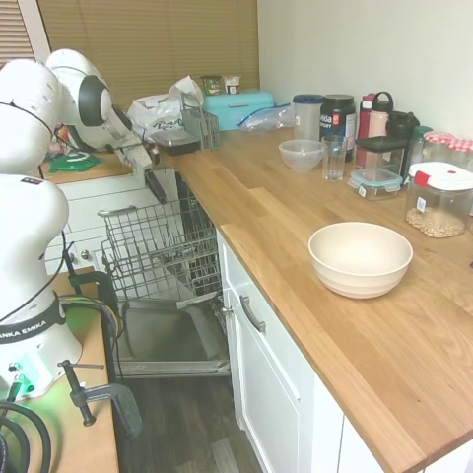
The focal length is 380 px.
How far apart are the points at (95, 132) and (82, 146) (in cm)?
5.6
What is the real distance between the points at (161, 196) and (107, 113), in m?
0.288
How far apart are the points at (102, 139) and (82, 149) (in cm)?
6.6
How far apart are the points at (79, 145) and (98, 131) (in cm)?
6.7
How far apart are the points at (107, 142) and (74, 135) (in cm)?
12.1
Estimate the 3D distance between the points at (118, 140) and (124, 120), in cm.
8.5
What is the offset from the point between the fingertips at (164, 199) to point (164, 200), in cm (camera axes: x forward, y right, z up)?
2.2, -0.7, -0.1
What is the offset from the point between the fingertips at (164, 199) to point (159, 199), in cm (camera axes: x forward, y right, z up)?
1.8, -2.3, 0.2
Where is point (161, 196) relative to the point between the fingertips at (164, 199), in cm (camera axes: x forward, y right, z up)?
-3.1, 0.1, 0.7
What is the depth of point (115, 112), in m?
1.145
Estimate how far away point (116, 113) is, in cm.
114.6
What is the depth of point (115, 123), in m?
1.148
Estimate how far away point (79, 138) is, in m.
1.090
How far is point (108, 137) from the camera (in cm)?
116.1
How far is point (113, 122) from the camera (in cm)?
114.5
